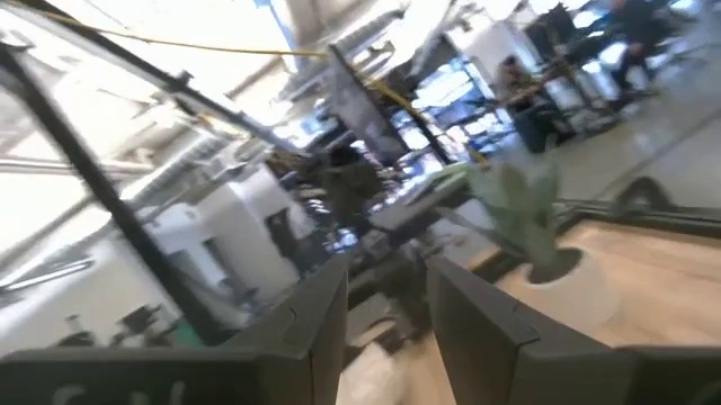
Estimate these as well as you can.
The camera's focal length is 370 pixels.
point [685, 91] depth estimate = 12.6 feet.
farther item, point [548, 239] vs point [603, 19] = Point [603, 19].
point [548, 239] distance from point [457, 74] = 17.1 feet.
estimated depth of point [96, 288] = 14.9 feet.
